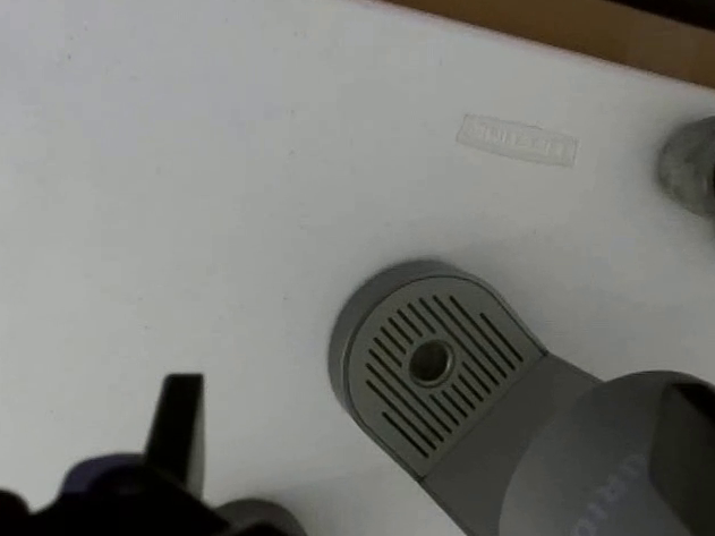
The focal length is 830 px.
How far away from the viewer does the point at <456, 474> sit? Use mm. Tell me briefly.
Answer: Depth: 482mm.
Estimate how far the point at <456, 474> lies from the point at <436, 161> in the physical scene. Use mm. Tell me briefly.
Answer: approx 181mm
Report the depth value at the point at <342, 245>. Use mm. Tell me briefly.
Answer: Estimated at 478mm.
